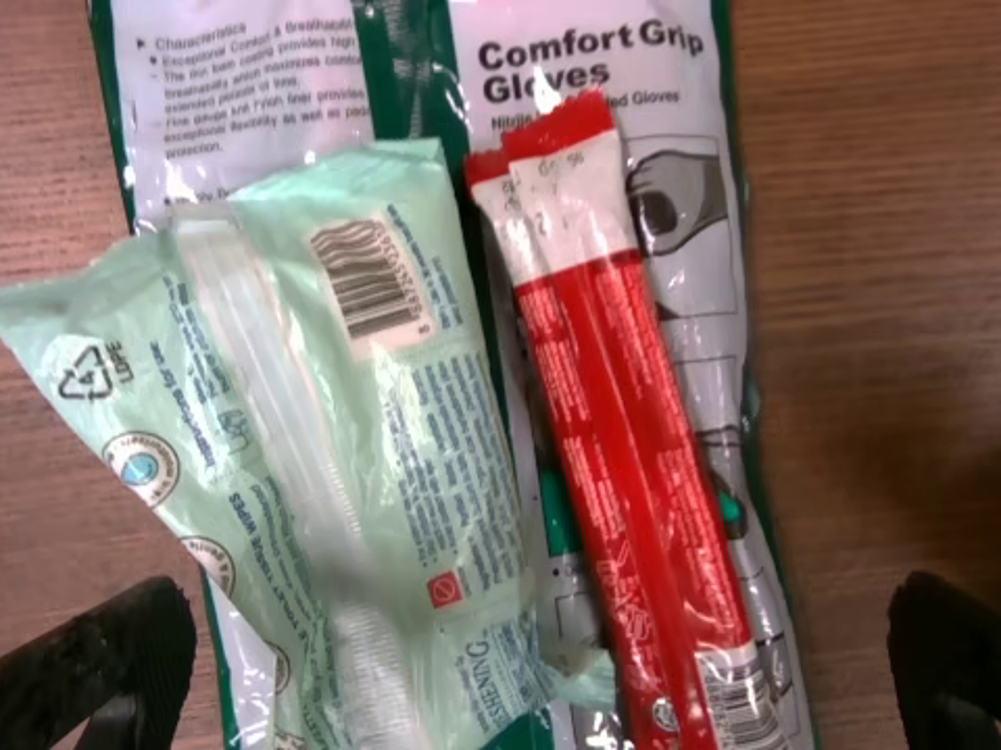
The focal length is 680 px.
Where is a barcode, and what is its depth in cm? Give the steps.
Location: (374, 290)
Edge pixels: (346, 224), (390, 327)
Span in the image = sqrt((390 - 346)^2 + (327 - 224)^2) = 112 px
True span: about 2.1 cm
Distance from the camera = focal length * true span / span in the image = 680 * 2.1 / 112 = 12.8 cm
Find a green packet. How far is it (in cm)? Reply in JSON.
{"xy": [255, 357], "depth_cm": 12.1}
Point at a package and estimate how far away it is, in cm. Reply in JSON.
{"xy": [524, 51], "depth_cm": 14.3}
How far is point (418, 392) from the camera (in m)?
0.123
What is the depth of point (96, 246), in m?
0.152
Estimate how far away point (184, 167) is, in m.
0.141
